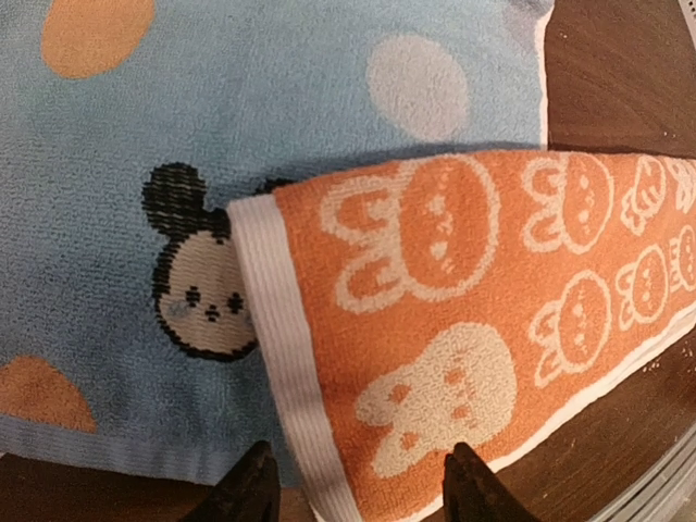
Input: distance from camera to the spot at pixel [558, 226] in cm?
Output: 13.1 centimetres.
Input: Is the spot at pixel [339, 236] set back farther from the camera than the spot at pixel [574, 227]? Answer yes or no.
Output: No.
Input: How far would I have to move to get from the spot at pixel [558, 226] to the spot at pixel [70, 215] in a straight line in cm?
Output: 17.4 centimetres.
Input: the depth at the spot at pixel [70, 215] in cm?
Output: 8.7 centimetres.
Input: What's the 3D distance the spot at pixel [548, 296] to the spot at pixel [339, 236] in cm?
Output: 9.2 centimetres.
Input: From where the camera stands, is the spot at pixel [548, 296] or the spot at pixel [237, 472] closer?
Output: The spot at pixel [237, 472].
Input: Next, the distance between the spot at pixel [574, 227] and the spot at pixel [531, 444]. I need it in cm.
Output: 9.6 centimetres.
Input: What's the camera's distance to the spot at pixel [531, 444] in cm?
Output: 13.7 centimetres.
